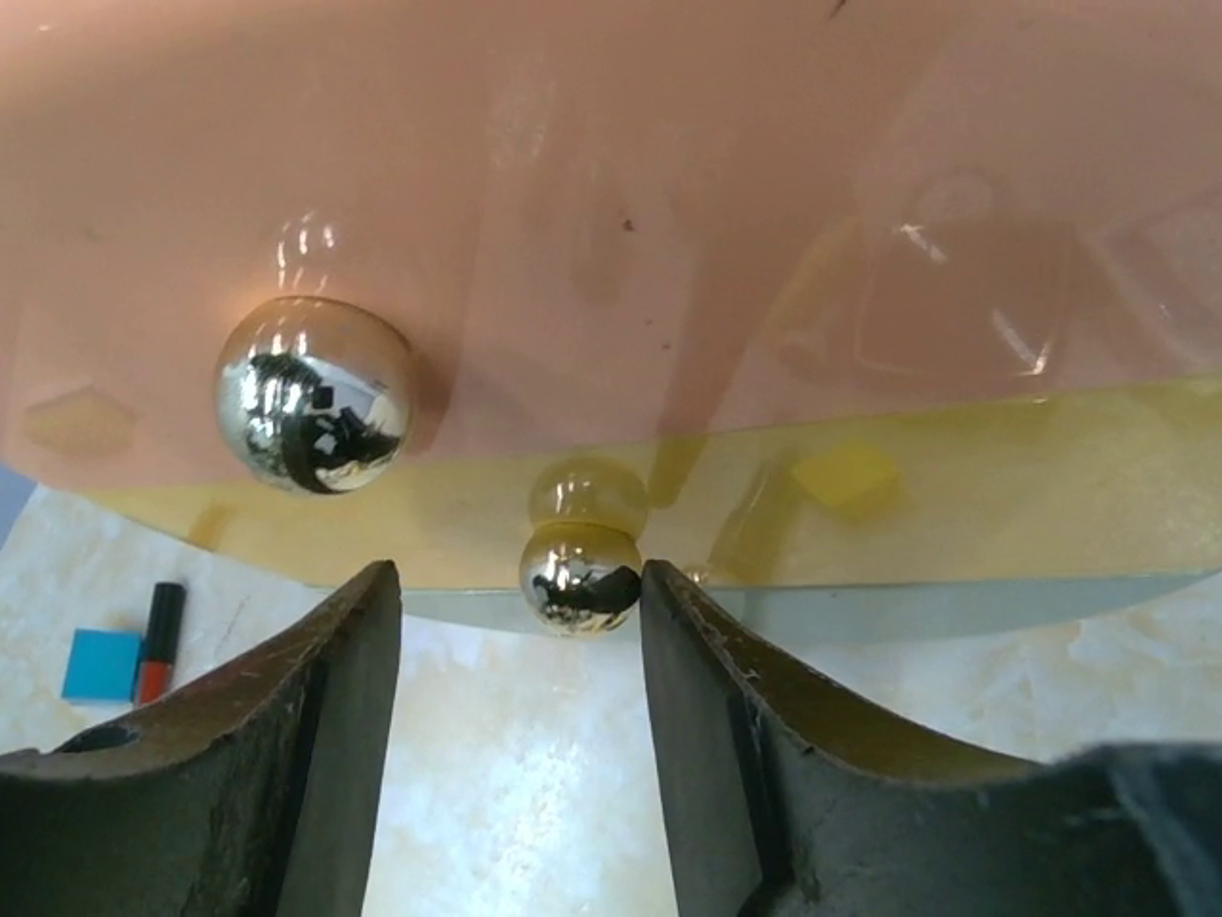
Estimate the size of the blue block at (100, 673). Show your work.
Physical span ≈ 3.2 cm
Edges: (96, 702), (107, 630)
Span in pixels = sqrt((107 - 96)^2 + (702 - 630)^2) = 73 px
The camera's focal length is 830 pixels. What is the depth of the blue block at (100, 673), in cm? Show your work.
Distance from the camera = focal length * physical span / span in pixels = 830 * 3.2 / 73 = 36.4 cm
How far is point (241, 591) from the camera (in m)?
0.38
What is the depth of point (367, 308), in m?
0.09
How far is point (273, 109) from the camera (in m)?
0.07
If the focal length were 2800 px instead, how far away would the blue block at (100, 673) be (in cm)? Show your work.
Distance from the camera = focal length * physical span / span in pixels = 2800 * 3.2 / 73 = 122.7 cm
